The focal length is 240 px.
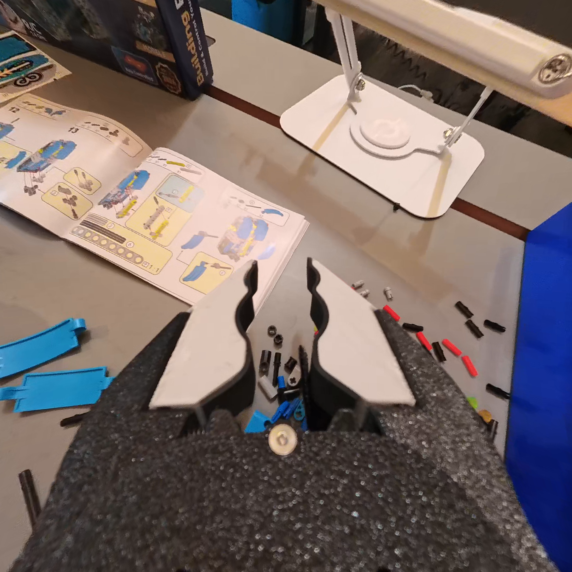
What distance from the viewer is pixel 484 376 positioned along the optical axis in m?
0.196

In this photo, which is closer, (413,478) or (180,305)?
(413,478)

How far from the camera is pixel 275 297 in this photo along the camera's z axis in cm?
20.9

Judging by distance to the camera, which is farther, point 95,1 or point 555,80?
point 95,1

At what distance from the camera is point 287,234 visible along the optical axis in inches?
9.17

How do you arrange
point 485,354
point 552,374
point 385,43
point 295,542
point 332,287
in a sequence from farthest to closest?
point 385,43 → point 485,354 → point 552,374 → point 332,287 → point 295,542

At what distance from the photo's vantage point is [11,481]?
14.7 cm

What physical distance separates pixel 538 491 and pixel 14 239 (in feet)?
1.398

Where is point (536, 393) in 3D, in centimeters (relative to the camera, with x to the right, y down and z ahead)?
(17.8, 7.6, 17.0)

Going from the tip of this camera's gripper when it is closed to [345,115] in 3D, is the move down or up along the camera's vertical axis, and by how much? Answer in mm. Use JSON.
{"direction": "up", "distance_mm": 204}

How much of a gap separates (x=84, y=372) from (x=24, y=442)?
0.049 meters

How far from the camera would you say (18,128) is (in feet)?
0.823

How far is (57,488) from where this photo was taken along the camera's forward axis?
4.8 centimetres

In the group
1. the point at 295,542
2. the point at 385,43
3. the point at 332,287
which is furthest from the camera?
the point at 385,43

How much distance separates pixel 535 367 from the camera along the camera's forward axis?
0.181 meters

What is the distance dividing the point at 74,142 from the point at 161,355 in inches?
11.01

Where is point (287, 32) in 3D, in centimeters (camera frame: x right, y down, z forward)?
(1.0, -150.4, 142.1)

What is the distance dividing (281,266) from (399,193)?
0.160 meters

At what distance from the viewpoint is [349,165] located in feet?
0.901

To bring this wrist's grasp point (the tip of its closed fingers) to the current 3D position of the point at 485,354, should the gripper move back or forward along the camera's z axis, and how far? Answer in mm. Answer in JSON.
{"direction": "forward", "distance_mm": 51}

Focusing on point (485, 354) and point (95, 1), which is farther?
point (95, 1)

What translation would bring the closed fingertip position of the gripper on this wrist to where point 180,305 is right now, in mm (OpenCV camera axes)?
(-87, 31, 48)

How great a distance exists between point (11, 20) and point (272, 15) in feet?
5.008

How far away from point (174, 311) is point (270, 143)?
22.1 cm

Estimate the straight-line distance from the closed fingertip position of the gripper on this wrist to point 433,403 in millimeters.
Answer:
108

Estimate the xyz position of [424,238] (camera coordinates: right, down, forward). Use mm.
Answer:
(142, -49, 247)

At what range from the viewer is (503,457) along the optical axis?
17.4 centimetres
